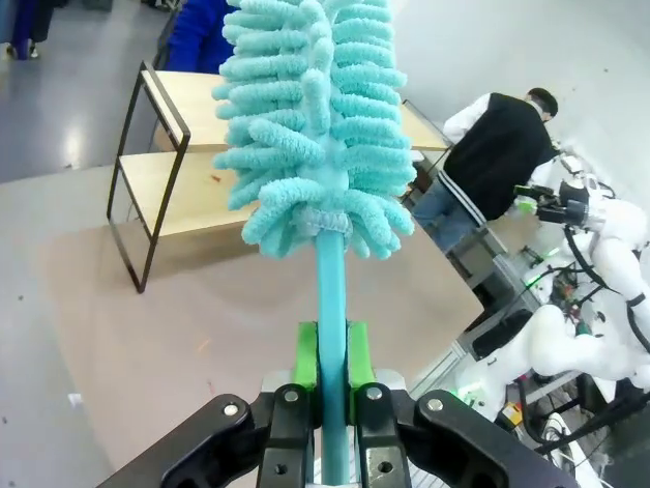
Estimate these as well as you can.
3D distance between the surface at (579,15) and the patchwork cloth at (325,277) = No patchwork cloth visible
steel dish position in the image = Not found
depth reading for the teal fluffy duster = 0.117 m
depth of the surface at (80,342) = 0.524 m
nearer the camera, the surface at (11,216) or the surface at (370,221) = The surface at (370,221)
